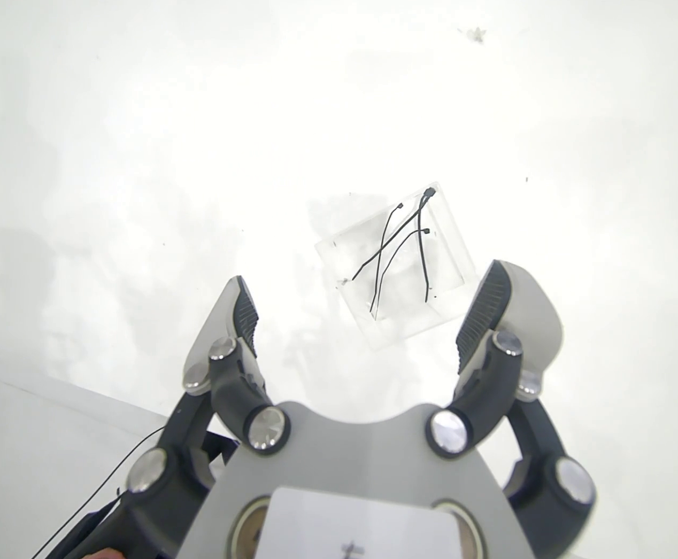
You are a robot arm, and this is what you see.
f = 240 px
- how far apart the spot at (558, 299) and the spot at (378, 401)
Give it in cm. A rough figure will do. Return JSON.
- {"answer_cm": 18}
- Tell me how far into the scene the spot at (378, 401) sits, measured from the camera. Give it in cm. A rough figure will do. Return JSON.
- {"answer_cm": 24}
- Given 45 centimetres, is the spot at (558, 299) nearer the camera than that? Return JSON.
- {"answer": true}
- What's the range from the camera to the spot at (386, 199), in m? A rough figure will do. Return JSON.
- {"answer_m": 0.19}
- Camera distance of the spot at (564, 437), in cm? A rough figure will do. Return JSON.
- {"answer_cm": 22}
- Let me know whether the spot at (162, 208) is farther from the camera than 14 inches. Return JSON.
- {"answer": false}
